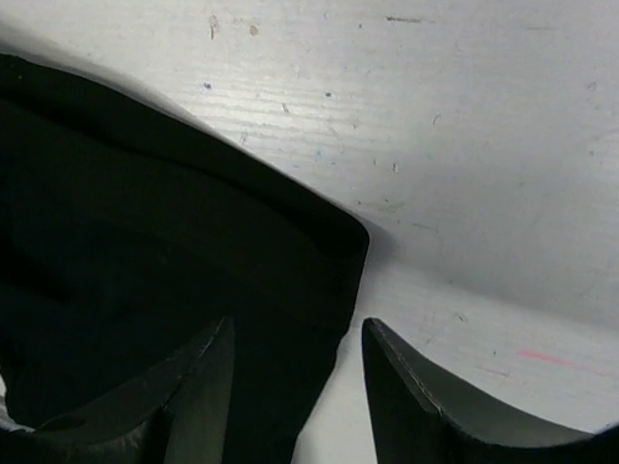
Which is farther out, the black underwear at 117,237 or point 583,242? the black underwear at 117,237
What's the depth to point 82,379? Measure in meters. 0.279 meters
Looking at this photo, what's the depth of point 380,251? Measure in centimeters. 17.3 centimeters
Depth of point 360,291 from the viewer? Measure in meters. 0.184 meters
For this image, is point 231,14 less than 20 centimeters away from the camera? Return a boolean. true
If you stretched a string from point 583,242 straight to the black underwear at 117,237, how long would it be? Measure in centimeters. 18.0 centimeters
